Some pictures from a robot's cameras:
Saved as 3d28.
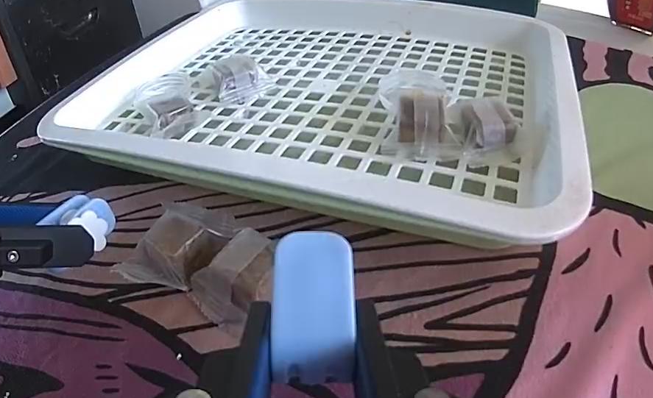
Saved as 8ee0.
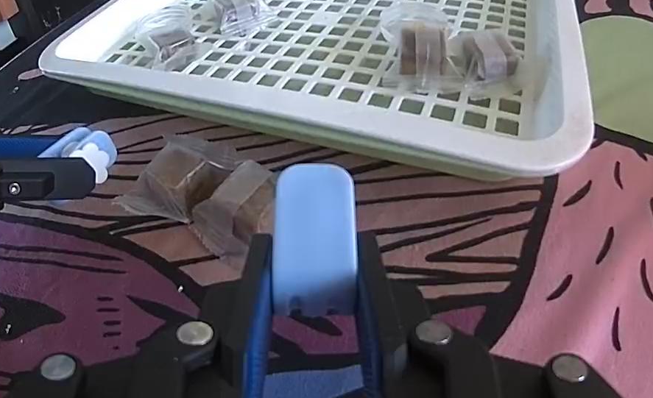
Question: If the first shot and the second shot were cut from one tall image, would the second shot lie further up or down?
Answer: Down

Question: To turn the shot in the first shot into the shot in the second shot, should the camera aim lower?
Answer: Yes

